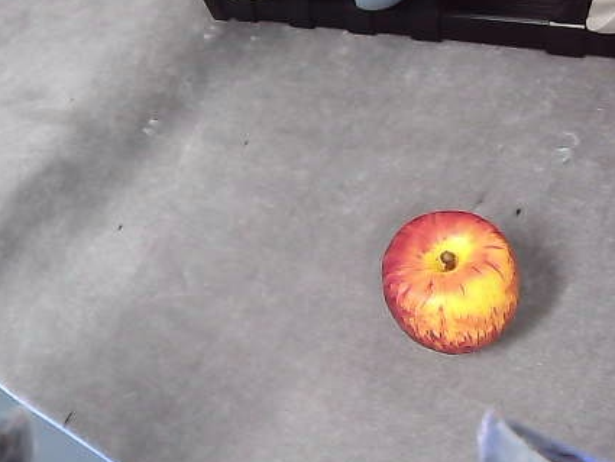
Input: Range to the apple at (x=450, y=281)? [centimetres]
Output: 32.6
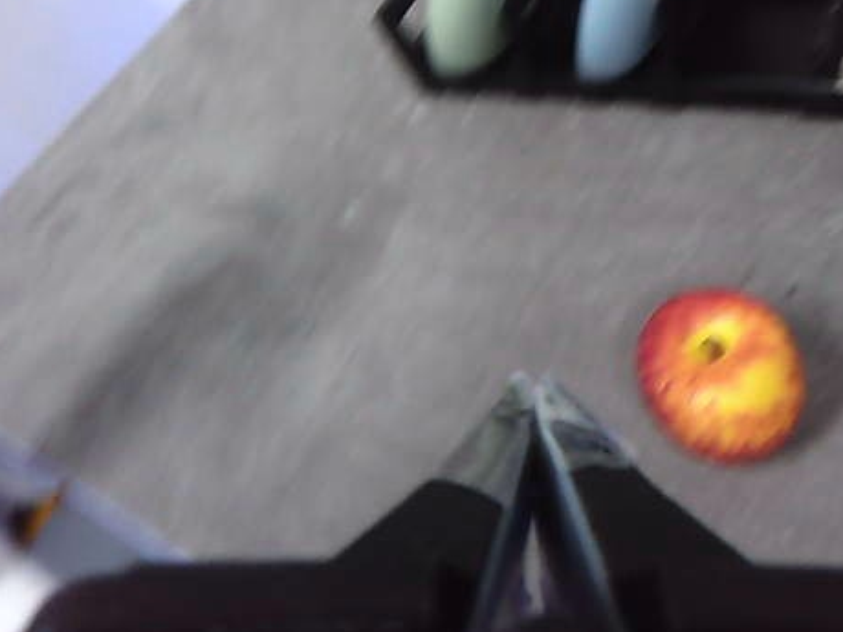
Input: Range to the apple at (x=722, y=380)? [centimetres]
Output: 33.5
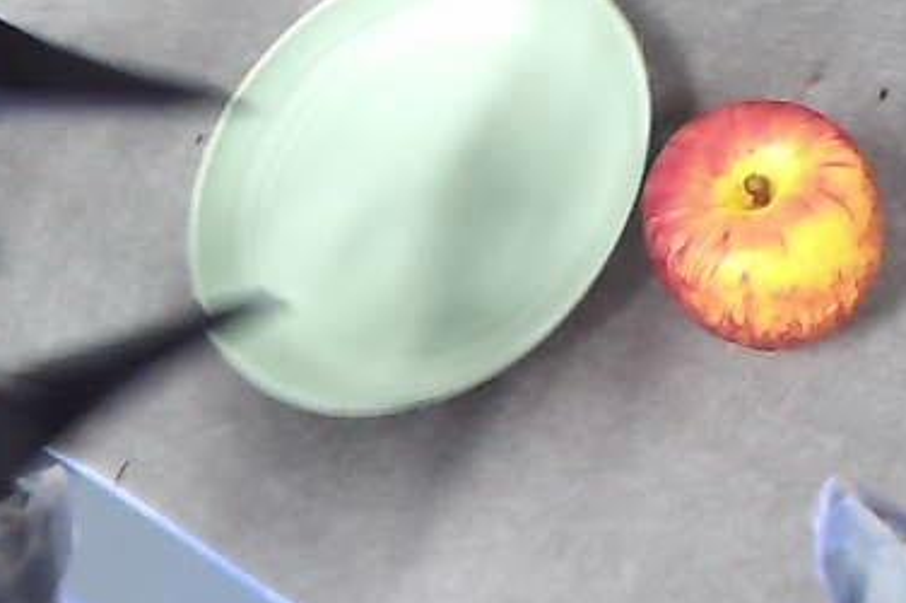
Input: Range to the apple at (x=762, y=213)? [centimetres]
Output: 31.1
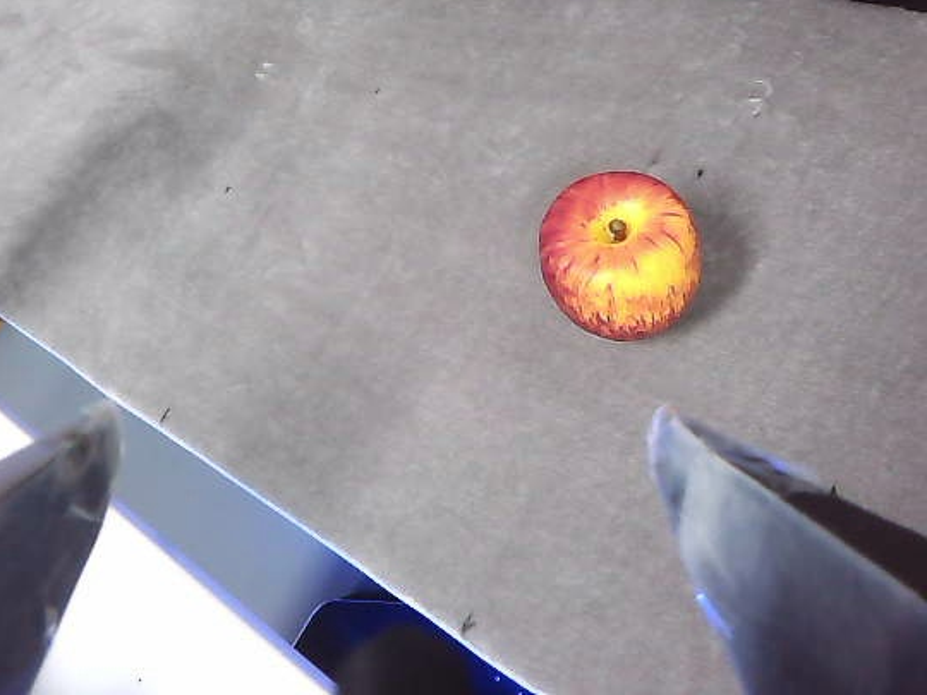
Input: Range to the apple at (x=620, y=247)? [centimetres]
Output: 32.8
